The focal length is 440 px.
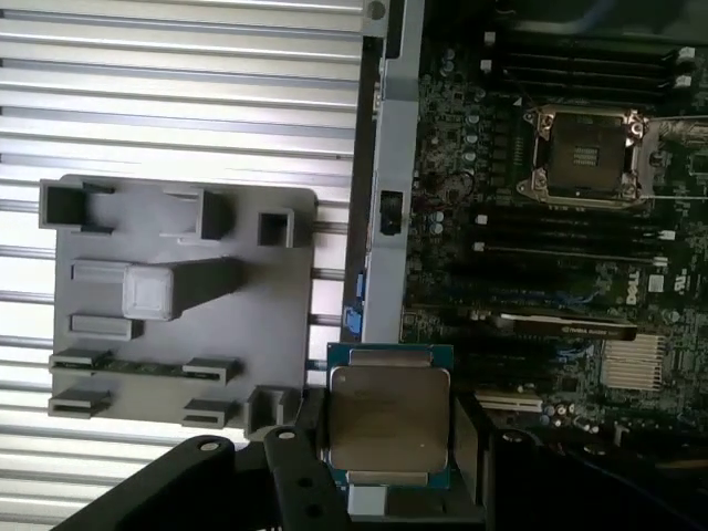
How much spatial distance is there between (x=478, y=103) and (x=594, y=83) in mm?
91

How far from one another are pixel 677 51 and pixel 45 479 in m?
0.632

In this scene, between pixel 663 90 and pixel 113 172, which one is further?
pixel 113 172

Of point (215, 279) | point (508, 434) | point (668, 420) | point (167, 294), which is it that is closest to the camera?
point (508, 434)

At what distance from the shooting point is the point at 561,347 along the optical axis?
349 millimetres

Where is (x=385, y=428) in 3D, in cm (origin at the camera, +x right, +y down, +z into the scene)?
(1.1, 5.6, 15.6)

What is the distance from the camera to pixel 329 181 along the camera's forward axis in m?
0.367

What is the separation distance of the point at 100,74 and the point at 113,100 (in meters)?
0.024

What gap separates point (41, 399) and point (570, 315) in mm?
439

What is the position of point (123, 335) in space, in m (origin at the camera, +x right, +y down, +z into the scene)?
(-0.193, 0.054, 0.361)

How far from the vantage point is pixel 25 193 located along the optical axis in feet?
1.225

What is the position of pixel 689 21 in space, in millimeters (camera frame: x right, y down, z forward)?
(241, -180, 313)

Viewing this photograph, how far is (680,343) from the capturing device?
34.9cm

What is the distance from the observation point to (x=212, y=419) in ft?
1.174

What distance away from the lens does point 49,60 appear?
14.41 inches

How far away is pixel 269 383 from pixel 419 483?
23.8 centimetres

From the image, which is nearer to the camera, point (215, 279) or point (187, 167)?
point (215, 279)

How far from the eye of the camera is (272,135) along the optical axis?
0.366m

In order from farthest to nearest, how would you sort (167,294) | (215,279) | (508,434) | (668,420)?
1. (668,420)
2. (215,279)
3. (167,294)
4. (508,434)

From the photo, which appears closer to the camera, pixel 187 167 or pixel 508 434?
pixel 508 434

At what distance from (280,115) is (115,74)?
14.5 centimetres

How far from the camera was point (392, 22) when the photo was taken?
20.6 centimetres

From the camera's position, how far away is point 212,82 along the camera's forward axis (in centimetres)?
36.4
